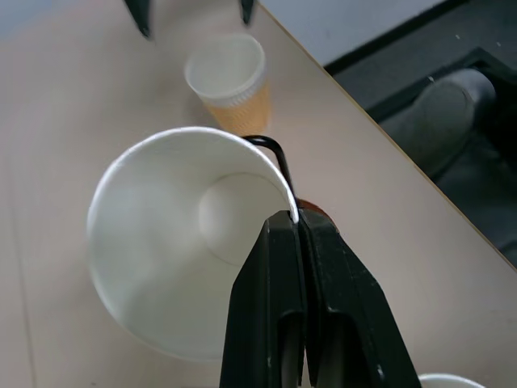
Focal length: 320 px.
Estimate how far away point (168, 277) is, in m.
0.13
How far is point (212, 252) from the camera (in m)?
0.16
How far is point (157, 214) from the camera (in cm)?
13.6
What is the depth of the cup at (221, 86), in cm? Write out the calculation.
Actual span ≈ 6.5 cm
Edges: (194, 90), (267, 81)
Span in the image = √((267 - 194)² + (90 - 81)²) = 74 px
Distance = focal length × actual span / span in the image = 320 × 6.5 / 74 = 28.1 cm
